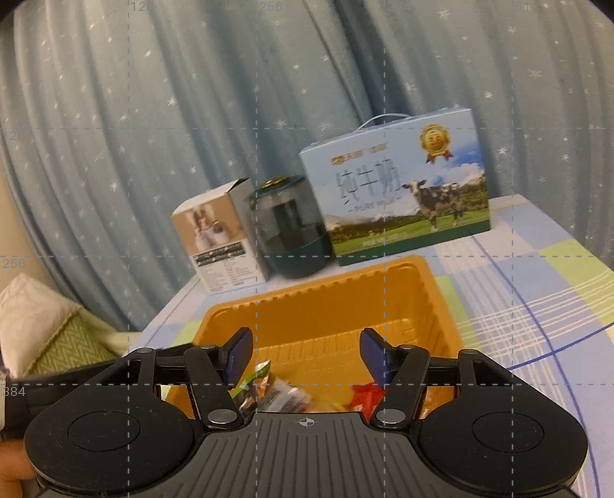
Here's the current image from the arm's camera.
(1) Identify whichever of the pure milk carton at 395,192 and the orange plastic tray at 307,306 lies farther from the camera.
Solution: Of the pure milk carton at 395,192 and the orange plastic tray at 307,306, the one farther from the camera is the pure milk carton.
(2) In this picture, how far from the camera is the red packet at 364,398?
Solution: From where the picture was taken, the red packet at 364,398 is about 21.5 cm away.
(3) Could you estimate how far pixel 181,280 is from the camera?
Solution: Pixel 181,280 is at a depth of 89.2 cm.
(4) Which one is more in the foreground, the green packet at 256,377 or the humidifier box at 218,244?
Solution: Between the green packet at 256,377 and the humidifier box at 218,244, the one more in the foreground is the green packet.
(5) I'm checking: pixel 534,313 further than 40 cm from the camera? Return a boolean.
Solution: false
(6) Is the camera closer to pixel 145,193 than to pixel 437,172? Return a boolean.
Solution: false
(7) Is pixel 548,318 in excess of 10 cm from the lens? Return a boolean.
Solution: true
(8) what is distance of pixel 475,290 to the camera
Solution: Measured from the camera, pixel 475,290 is 31.2 cm away.
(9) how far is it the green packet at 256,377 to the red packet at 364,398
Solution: The red packet at 364,398 lies at a distance from the green packet at 256,377 of about 12.1 cm.
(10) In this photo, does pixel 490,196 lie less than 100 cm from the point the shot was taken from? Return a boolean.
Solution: true
